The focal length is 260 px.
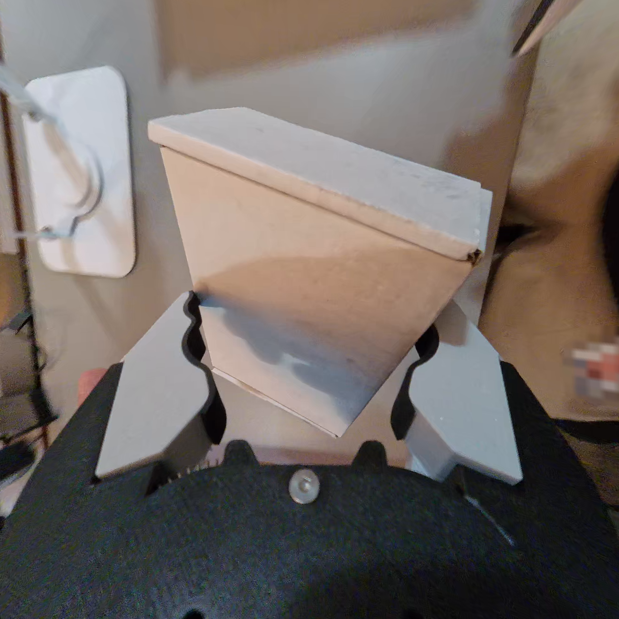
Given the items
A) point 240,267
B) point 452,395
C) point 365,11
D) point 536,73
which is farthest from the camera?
point 536,73

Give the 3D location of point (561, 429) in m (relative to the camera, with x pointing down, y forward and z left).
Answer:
(0.397, 0.856, -0.831)

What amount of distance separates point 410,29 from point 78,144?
0.367 meters

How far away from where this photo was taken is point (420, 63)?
20.5 cm

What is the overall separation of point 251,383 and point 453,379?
4.71 inches

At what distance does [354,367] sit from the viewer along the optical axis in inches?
4.54

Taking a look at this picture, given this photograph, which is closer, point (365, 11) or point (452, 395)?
point (452, 395)

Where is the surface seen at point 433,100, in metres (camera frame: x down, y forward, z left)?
(-0.167, 0.207, -0.099)

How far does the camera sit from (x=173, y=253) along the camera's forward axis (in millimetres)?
302

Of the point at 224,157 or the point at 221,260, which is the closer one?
the point at 224,157

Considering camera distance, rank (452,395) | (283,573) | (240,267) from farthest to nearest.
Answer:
(240,267) > (452,395) > (283,573)

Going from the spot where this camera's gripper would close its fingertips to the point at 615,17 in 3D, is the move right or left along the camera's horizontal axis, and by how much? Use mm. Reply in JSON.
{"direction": "right", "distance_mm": 263}

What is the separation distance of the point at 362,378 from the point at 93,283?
1.283 feet

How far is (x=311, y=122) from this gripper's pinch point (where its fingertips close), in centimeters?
17.7

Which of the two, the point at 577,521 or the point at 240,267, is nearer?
the point at 577,521

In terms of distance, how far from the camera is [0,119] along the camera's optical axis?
0.347 meters

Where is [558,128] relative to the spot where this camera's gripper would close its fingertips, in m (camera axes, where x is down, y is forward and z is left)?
(-0.161, 0.099, -0.241)

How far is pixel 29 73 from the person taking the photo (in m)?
0.320

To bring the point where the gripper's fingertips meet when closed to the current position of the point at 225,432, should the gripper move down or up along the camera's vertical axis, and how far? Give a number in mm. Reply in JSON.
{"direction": "down", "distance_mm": 167}

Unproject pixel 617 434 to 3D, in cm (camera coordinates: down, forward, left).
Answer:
(37.0, 77.2, -91.6)

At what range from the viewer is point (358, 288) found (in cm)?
8.8

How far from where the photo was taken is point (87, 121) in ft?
0.992

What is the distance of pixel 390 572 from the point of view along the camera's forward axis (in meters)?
0.040

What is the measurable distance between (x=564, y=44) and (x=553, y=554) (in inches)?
15.41

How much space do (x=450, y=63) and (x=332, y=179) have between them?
220 millimetres

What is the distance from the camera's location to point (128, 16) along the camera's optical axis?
0.270 meters

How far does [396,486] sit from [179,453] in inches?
1.93
